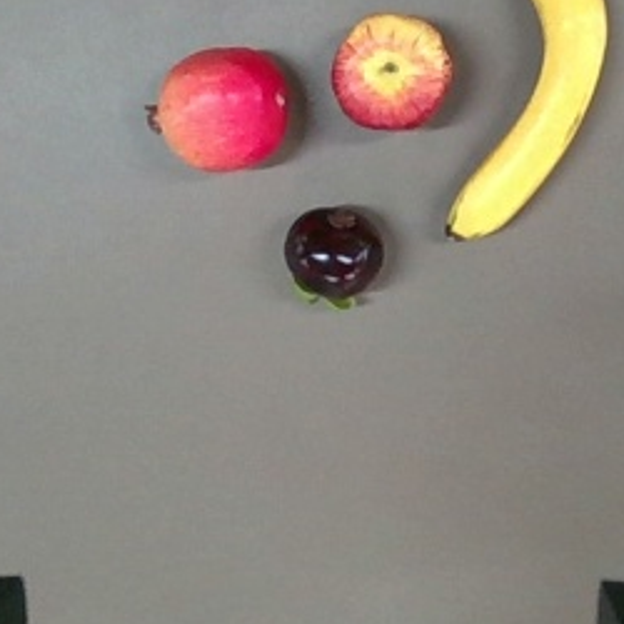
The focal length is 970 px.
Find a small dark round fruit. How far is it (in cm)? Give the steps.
Location: (333, 243)
Opposite edges: (297, 287), (366, 218)
Apparent size = √((366 - 297)² + (287 - 218)²) = 98 px
Real size ≈ 6.0 cm
Depth = focal length · real size / apparent size = 970 · 6.0 / 98 = 59.4 cm
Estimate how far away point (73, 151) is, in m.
0.651
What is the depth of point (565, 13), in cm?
56.4
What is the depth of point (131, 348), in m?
0.672
